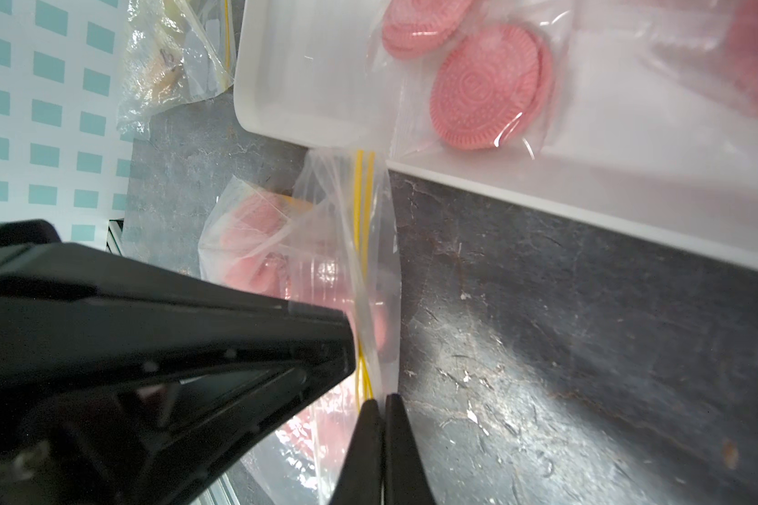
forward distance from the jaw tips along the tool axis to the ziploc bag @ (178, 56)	26.9 centimetres
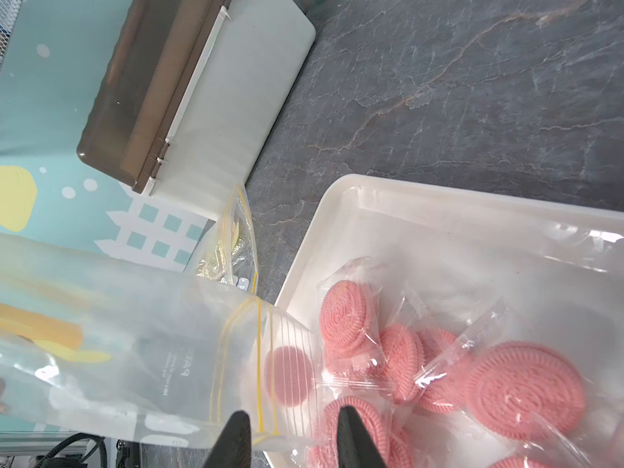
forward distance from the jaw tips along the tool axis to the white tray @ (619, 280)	5.6 centimetres
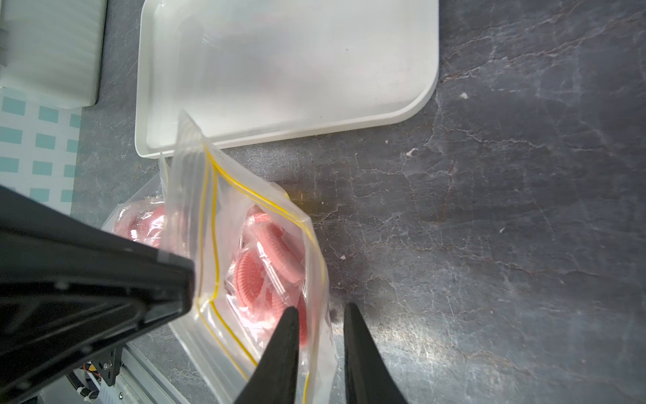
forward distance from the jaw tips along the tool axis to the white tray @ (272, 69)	20.2 centimetres
